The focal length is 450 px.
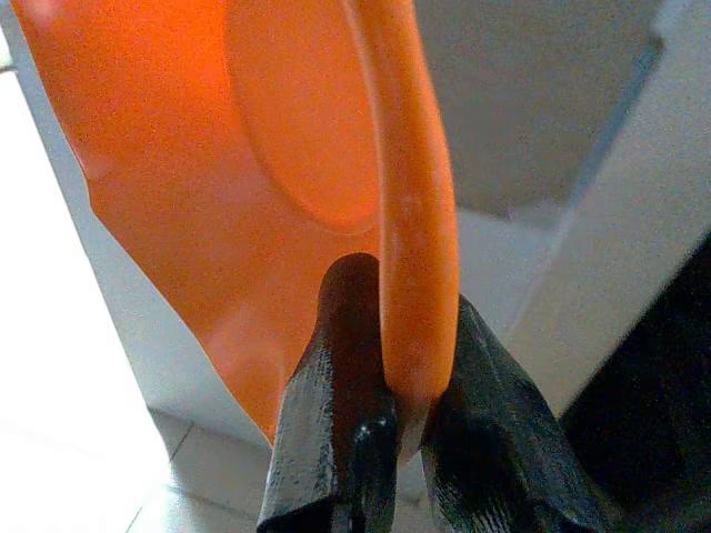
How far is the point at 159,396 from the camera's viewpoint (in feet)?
2.889

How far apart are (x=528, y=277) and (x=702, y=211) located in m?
0.144

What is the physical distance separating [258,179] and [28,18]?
9.5 centimetres

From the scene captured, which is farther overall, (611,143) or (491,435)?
(611,143)

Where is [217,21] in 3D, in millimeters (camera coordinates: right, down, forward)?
(-45, -79, 149)

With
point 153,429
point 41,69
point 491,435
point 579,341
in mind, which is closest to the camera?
point 491,435

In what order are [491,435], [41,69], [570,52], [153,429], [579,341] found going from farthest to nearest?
1. [153,429]
2. [579,341]
3. [570,52]
4. [41,69]
5. [491,435]

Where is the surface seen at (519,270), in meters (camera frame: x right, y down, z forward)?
(0.160, 0.009, 0.434)

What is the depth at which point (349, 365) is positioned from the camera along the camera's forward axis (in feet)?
0.203

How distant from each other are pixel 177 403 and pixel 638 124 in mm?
862

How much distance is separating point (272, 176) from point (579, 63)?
0.251 meters

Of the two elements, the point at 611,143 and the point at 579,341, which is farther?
the point at 579,341

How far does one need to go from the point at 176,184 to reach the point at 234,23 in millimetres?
62

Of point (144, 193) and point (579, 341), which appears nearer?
point (144, 193)

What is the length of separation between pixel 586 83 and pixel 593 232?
13.2 centimetres

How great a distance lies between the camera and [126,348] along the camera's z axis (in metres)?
0.804

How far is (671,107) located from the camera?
0.306 metres

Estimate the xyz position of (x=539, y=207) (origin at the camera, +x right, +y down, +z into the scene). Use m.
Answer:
(0.157, -0.045, 0.380)

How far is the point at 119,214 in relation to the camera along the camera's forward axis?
0.180 metres

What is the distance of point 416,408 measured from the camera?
0.063 metres

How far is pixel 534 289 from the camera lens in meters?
0.441

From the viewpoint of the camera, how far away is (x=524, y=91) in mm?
320

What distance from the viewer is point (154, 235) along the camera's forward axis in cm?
17.7
